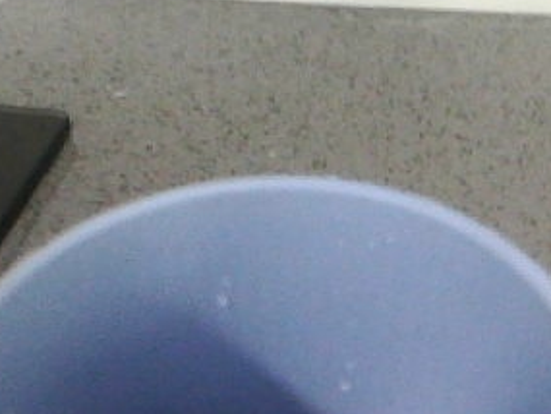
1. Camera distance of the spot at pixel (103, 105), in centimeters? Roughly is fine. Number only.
36
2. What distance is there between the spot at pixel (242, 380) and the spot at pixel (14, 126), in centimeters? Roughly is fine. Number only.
21
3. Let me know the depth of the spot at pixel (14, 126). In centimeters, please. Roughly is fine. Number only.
34
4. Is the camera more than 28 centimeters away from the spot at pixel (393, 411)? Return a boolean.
False
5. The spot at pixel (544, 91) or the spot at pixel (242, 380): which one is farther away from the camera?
spot at pixel (544, 91)
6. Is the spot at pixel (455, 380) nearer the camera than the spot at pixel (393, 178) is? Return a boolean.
True
